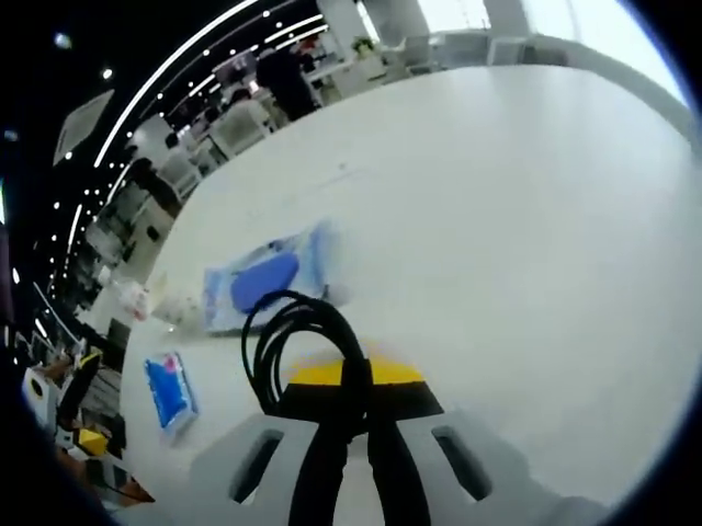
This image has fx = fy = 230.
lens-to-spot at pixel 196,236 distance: 49 centimetres.
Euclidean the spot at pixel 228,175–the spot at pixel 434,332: 80 centimetres.
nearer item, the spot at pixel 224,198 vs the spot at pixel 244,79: The spot at pixel 224,198.
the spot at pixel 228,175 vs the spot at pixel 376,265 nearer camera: The spot at pixel 376,265.
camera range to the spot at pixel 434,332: 17 centimetres.
